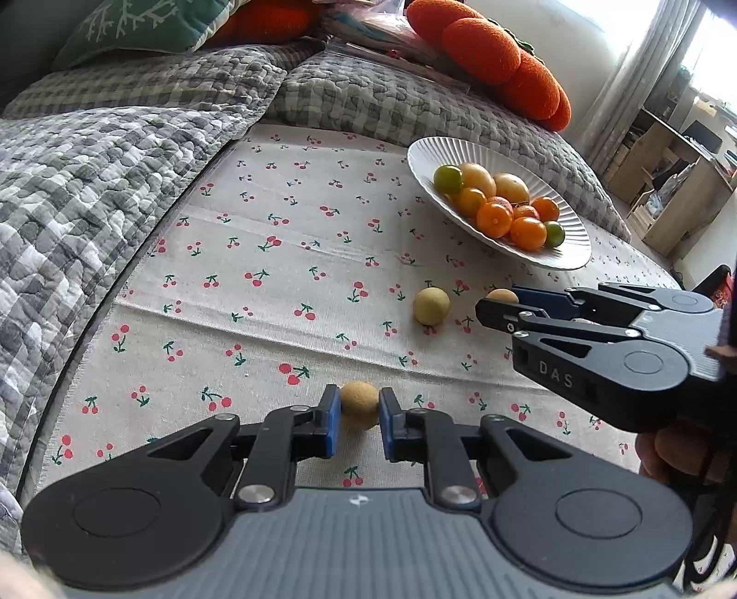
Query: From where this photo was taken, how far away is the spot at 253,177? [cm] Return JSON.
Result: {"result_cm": 29.4}
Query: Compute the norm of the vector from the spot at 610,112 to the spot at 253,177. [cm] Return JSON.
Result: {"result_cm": 242.9}
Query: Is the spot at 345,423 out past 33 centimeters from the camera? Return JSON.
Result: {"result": false}
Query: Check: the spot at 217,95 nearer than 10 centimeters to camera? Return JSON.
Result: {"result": false}
